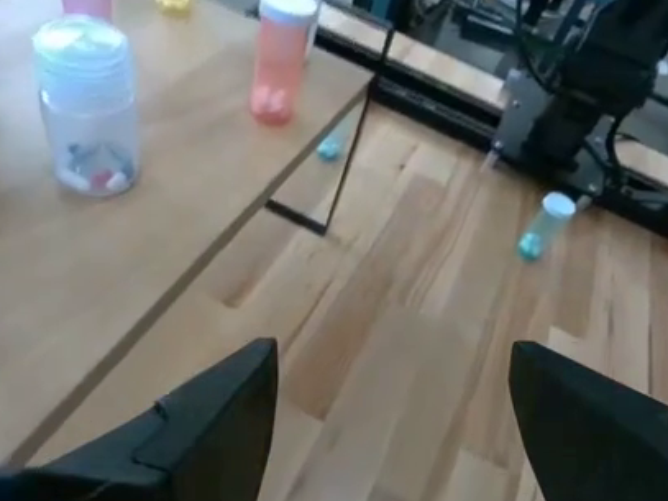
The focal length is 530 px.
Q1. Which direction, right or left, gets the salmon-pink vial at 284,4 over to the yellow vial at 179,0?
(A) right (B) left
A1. B

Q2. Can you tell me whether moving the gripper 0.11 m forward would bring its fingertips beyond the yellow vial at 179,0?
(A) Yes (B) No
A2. B

